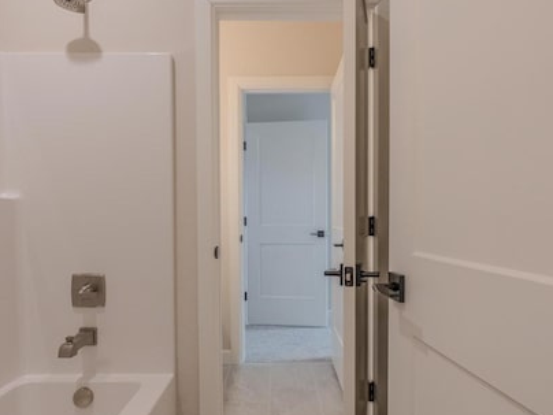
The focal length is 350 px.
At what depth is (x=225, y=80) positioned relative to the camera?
258 centimetres

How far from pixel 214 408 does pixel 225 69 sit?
2186 mm

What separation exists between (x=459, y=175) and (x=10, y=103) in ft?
5.96

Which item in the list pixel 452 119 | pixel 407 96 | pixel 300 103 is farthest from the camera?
pixel 300 103

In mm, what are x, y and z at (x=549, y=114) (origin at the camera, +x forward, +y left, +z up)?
(493, -388, 131)

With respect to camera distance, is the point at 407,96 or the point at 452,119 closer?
the point at 452,119

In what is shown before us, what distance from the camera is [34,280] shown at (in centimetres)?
157

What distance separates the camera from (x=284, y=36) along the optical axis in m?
2.56

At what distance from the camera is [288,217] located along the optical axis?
3474 mm

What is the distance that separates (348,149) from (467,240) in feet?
1.49

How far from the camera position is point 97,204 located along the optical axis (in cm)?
158

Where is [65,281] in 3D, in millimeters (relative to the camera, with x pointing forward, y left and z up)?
(1570, 953, -337)

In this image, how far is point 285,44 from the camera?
2567 mm

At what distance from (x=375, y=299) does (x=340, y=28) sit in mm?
2042

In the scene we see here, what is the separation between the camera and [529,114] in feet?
1.73

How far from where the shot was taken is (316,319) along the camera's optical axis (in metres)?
3.41

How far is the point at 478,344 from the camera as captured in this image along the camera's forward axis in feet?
1.98

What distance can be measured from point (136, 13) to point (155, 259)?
44.1 inches

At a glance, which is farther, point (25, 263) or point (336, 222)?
point (336, 222)

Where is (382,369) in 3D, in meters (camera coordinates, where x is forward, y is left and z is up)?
(1.45, -0.46, -0.69)

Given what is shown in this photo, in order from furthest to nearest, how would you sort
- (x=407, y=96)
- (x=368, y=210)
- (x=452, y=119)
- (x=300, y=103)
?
(x=300, y=103) → (x=368, y=210) → (x=407, y=96) → (x=452, y=119)

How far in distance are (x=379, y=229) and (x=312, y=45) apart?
1.74 m

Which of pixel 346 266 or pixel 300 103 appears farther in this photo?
pixel 300 103
